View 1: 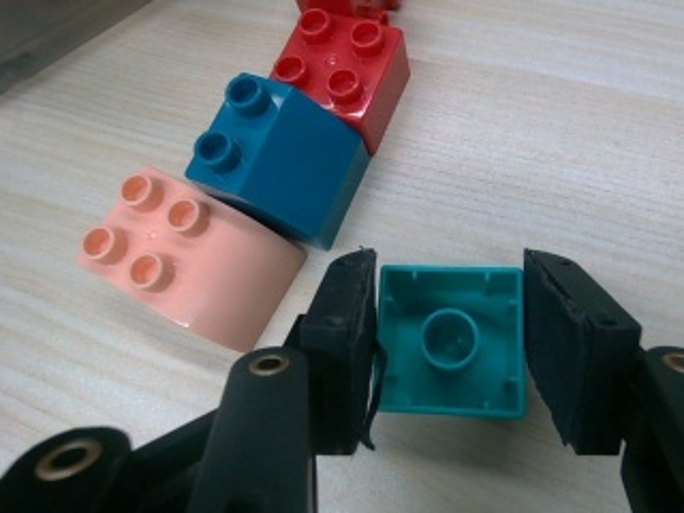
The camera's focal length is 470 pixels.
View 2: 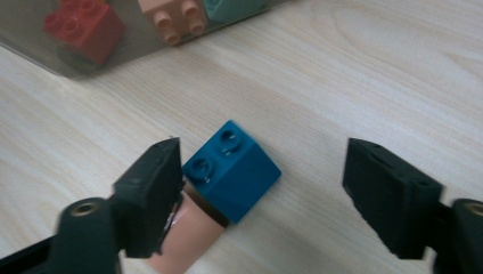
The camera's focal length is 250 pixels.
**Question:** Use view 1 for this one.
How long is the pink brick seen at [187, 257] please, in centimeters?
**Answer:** 5.0cm

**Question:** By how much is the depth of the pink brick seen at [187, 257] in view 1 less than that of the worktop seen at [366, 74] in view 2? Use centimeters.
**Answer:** 2.5cm

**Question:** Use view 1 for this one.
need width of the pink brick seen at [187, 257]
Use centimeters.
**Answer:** 3.1cm

